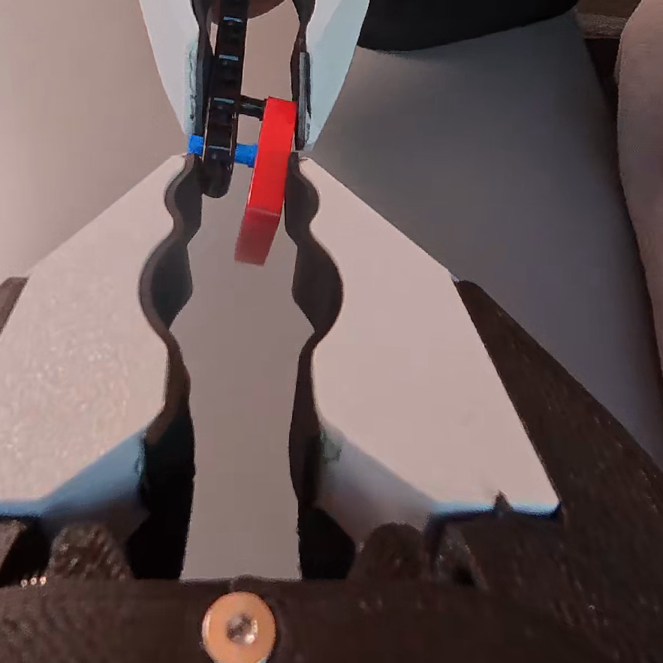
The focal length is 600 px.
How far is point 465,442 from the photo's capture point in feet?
0.25

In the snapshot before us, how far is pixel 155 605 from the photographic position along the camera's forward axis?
55mm

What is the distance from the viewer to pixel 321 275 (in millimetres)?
101

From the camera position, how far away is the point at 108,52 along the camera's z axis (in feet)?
0.94

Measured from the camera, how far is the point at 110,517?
0.233 feet

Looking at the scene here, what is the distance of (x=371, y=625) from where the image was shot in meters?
0.06

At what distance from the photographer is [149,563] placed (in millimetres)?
192

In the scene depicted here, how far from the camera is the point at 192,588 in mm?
57

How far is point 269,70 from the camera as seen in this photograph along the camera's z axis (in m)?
0.30
